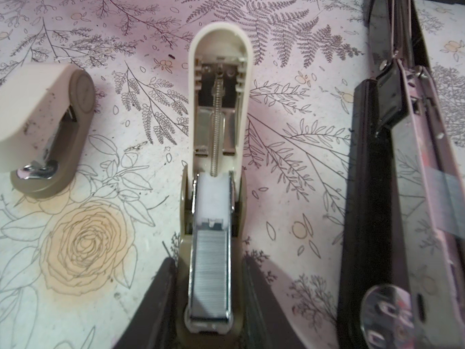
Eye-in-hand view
how far to strafe and how far to raise or lower to aim at the small beige stapler near (24, 134)
Measure in cm.
7.2 centimeters left / 4.9 centimeters up
Left or right: which way must the jaws travel to line up with the long black stapler near (422, 294)?
right
if the hand moves 1 centimeter straight ahead, does it still fall short of the small beige stapler near (24, 134)
Yes or no?
yes
